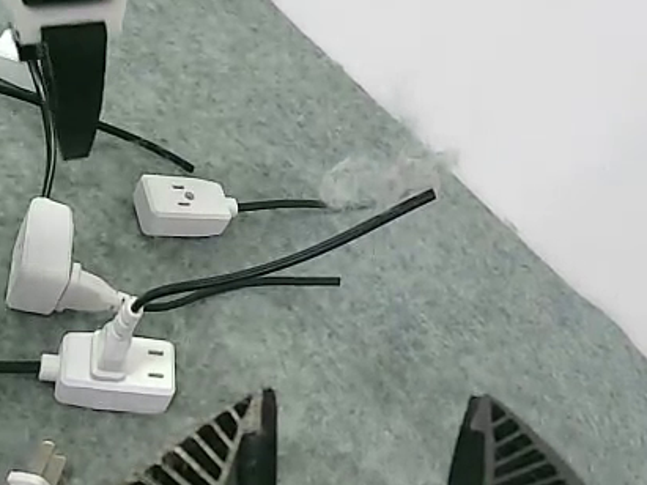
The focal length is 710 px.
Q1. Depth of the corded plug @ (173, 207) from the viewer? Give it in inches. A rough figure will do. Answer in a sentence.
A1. Seen from the camera, the corded plug @ (173, 207) lies at a depth of 15 inches.

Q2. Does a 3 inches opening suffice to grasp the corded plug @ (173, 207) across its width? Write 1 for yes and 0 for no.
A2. 1

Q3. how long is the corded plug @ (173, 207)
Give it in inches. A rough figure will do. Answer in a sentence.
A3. Measured along its longest side, the corded plug @ (173, 207) is about 2 inches.

